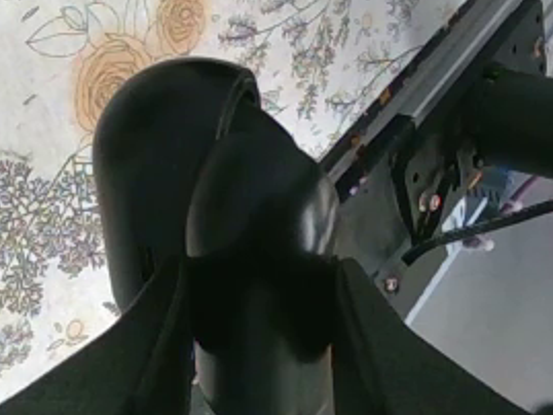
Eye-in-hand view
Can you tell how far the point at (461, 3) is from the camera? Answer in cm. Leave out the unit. 53
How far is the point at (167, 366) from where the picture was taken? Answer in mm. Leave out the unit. 101
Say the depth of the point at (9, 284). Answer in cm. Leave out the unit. 31
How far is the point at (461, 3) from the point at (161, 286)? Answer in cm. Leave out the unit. 45
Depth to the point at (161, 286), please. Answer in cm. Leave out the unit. 13
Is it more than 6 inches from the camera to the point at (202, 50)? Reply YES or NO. YES
